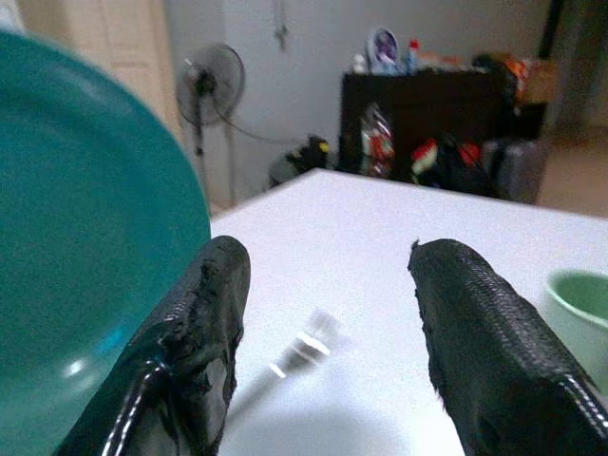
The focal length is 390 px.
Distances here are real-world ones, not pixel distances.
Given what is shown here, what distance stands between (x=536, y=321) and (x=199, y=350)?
0.180 ft

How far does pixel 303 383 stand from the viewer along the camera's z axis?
0.329 metres

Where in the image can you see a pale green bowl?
(579, 310)

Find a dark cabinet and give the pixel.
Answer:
(427, 118)

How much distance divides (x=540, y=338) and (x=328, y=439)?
10.55 inches

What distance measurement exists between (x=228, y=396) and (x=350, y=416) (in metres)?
0.259

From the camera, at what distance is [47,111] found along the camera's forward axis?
0.181m

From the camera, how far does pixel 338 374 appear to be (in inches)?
13.23

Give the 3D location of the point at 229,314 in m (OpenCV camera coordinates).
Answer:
(-0.016, 0.018, 0.079)

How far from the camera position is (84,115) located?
18.5 centimetres

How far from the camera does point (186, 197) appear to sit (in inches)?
8.26

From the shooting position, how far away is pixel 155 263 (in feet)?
0.697

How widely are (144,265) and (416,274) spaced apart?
165mm

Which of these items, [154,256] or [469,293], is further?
[154,256]

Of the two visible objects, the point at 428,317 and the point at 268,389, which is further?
the point at 268,389

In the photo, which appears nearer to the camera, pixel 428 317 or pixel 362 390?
pixel 428 317

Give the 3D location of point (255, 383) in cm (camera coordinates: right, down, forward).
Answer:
(-4.3, 13.5, 33.0)

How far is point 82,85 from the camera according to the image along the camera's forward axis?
0.587ft

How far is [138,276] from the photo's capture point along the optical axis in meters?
0.211
